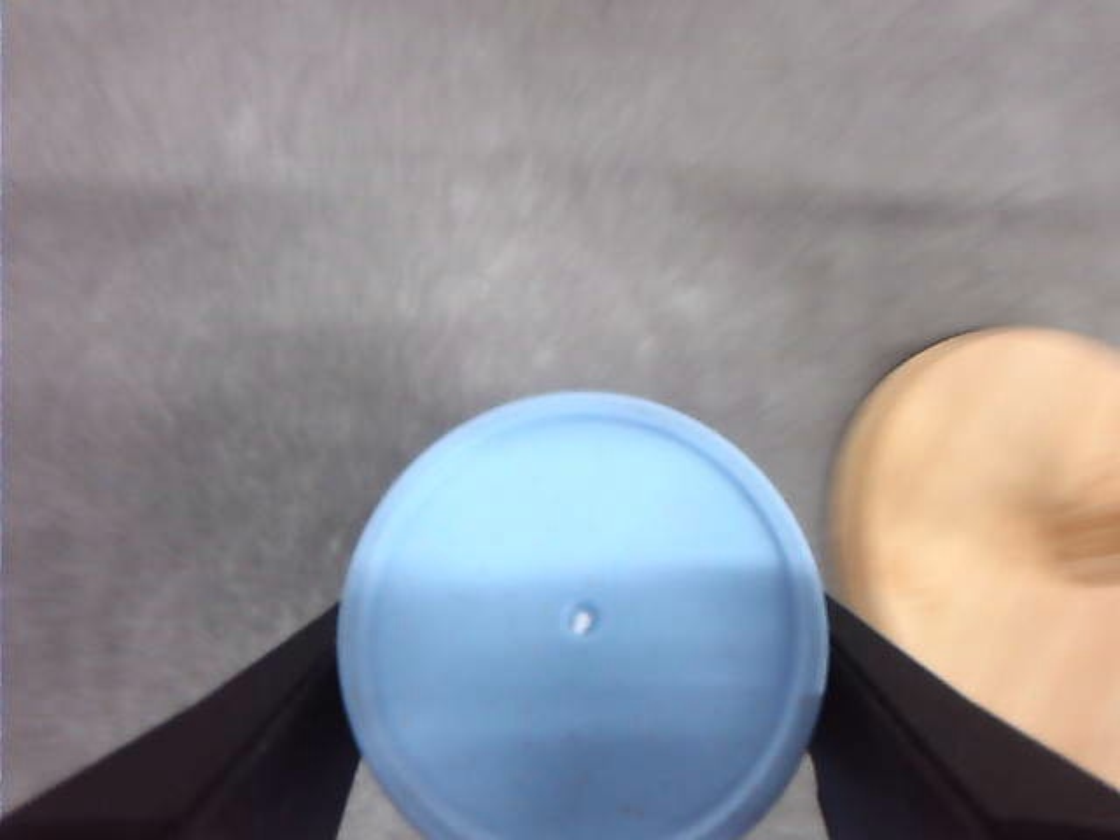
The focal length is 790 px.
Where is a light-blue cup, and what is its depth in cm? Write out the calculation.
Position in the image: (585, 634)
Edge pixels: (340, 616), (825, 616)
Size in pixels = 825 − 340 = 485 px
Actual size ≈ 5.5 cm
Depth = focal length × actual size ÷ size in pixels = 790 × 5.5 ÷ 485 = 9.0 cm
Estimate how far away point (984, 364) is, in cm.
26.5
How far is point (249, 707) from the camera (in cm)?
8.8
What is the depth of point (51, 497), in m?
0.203
